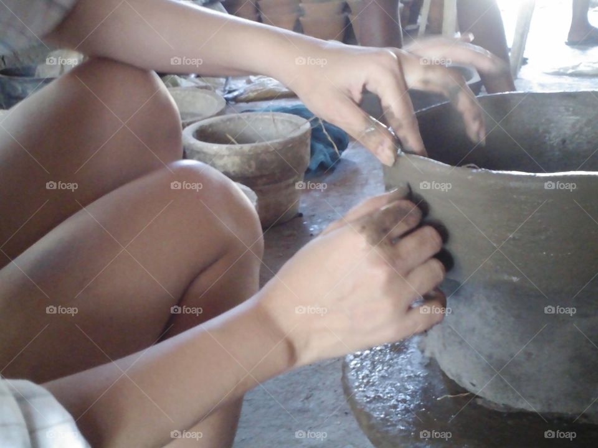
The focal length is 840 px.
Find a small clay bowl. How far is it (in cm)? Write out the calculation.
Position in the image: (196, 104)
Endpoints: (172, 98), (225, 107)
Span in pixels = sqrt((225 - 172)**2 + (107 - 98)**2) = 54 px
Real span ~ 10.8 cm
Depth = focal length * real span / span in pixels = 840 * 10.8 / 54 = 168.0 cm
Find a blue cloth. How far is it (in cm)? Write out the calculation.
Position in the image: (317, 137)
Endpoints: (271, 106), (339, 158)
Span in pixels = sqrt((339 - 271)**2 + (158 - 106)**2) = 86 px
Real span ~ 16.4 cm
Depth = focal length * real span / span in pixels = 840 * 16.4 / 86 = 160.2 cm
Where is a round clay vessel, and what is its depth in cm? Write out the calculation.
Position in the image: (256, 157)
Endpoints: (197, 122), (301, 190)
Span in pixels = sqrt((301 - 197)**2 + (190 - 122)**2) = 124 px
Real span ~ 20.5 cm
Depth = focal length * real span / span in pixels = 840 * 20.5 / 124 = 138.9 cm
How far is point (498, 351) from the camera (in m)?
0.903
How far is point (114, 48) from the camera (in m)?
0.951
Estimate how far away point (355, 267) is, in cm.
79.2
